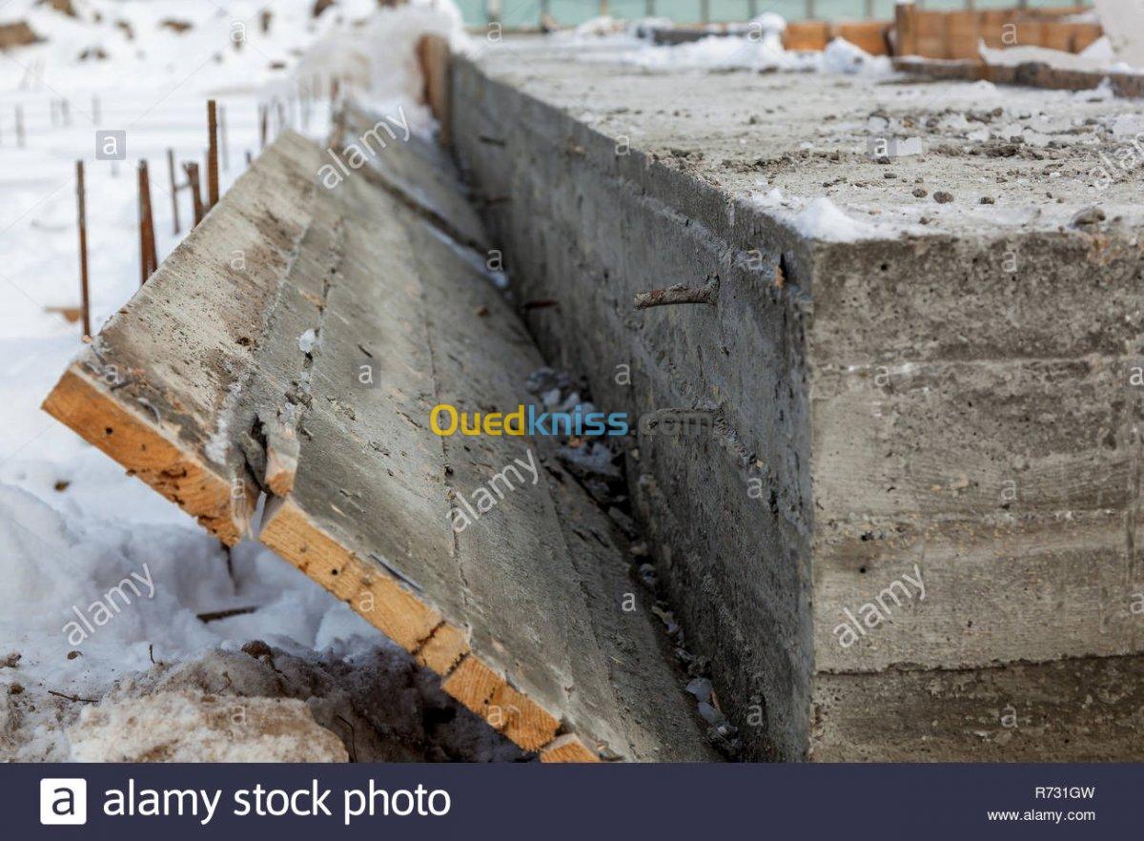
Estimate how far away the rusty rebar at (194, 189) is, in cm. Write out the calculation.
Opposite edges: (189, 162), (200, 221)
Physical span ~ 34.1 cm
Span in the image = sqrt((200 - 189)**2 + (221 - 162)**2) = 60 px
Focal length ~ 1240 px
Depth = focal length * physical span / span in the image = 1240 * 34.1 / 60 = 704.7 cm
